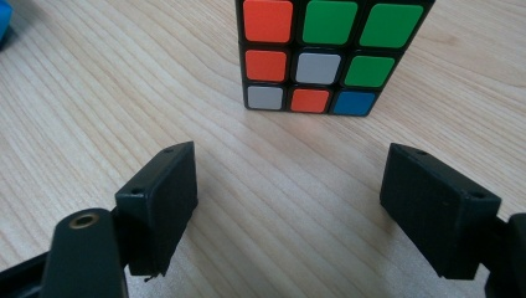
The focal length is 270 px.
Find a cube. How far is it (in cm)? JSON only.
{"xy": [329, 56], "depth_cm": 9.2}
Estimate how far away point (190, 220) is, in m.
0.100
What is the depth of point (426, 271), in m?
0.091
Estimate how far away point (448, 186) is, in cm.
6.4
